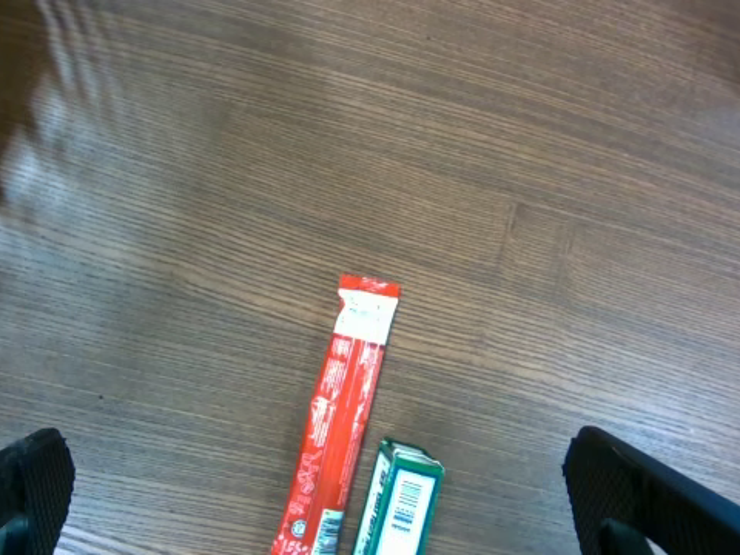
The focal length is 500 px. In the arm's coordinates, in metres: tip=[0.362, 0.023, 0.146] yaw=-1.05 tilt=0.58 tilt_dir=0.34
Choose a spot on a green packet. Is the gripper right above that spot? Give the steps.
Green packet: at (407, 472)
Spot straight below the gripper: (281, 379)
Error right in the image ≈ 0.055 m
Error up in the image ≈ -0.039 m
Image right, in the arm's axes = (cos(yaw), sin(yaw)) = (cos(-1.05), sin(-1.05)) = (0.498, -0.867)
Image up, in the arm's axes = (-sin(yaw), cos(yaw)) = (0.867, 0.498)
Move = error right × image right + error up × image up = 0.055 × (0.498, -0.867) + (-0.039) × (0.867, 0.498) = (-0.006, -0.067) m
Target = tip + move = (0.362, 0.023) + (-0.006, -0.067) = (0.356, -0.044) m
Distance to move = √((-0.006)² + (-0.067)²) = 0.067 m
Lined up (within 0.02 m)? 0.067 ≥ 0.02, so no
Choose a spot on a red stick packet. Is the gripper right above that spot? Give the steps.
Red stick packet: at (370, 295)
Spot straight below the gripper: (281, 379)
Error right in the image ≈ 0.043 m
Error up in the image ≈ 0.043 m
Image right, in the arm's axes = (cos(yaw), sin(yaw)) = (cos(-1.05), sin(-1.05)) = (0.498, -0.867)
Image up, in the arm's axes = (-sin(yaw), cos(yaw)) = (0.867, 0.498)
Move = error right × image right + error up × image up = 0.043 × (0.498, -0.867) + 0.043 × (0.867, 0.498) = (0.059, -0.016) m
Target = tip + move = (0.362, 0.023) + (0.059, -0.016) = (0.421, 0.007) m
Distance to move = √(0.059² + (-0.016)²) = 0.061 m
Lined up (within 0.02 m)? 0.061 ≥ 0.02, so no
